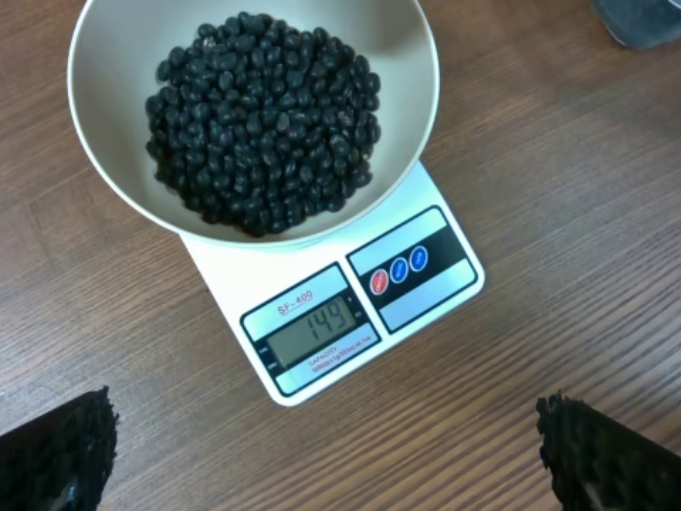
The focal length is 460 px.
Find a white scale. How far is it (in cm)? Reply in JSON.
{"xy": [324, 303], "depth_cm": 27.6}
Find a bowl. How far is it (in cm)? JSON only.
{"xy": [128, 34], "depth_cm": 23.2}
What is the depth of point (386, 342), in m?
0.280
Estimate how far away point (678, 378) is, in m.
0.306
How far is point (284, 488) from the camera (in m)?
0.277
